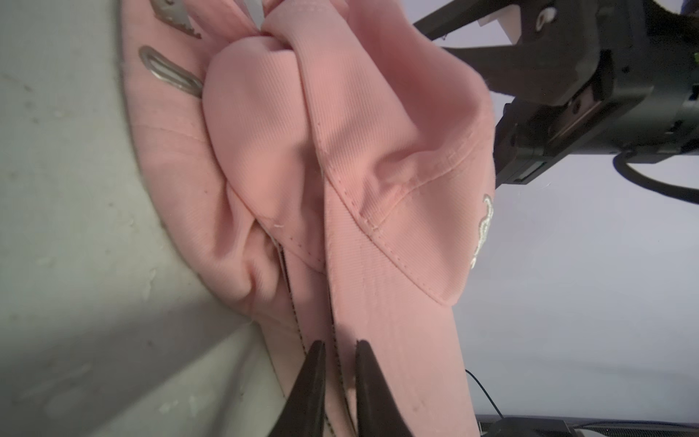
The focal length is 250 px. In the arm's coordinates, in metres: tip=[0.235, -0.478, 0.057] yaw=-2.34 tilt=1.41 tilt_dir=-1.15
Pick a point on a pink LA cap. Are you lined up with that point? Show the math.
Pink LA cap: pixel (326, 160)
Where the gripper would land if lowered vertically: (340, 354)
Gap right in the image ≈ -0.046 m
Gap up in the image ≈ 0.053 m
Image right, in the arm's axes = (cos(yaw), sin(yaw)) = (cos(-2.34), sin(-2.34)) = (-0.696, -0.718)
Image up, in the arm's axes = (-sin(yaw), cos(yaw)) = (0.718, -0.696)
Move = gap right · image right + gap up · image up = -0.046 · (-0.696, -0.718) + 0.053 · (0.718, -0.696) = (0.070, -0.004) m
Target = tip + move = (0.235, -0.478) + (0.070, -0.004) = (0.305, -0.482) m
Distance to move = √(0.070² + (-0.004)²) = 0.070 m
Lined up (within 0.02 m)? 0.070 ≥ 0.02, so no
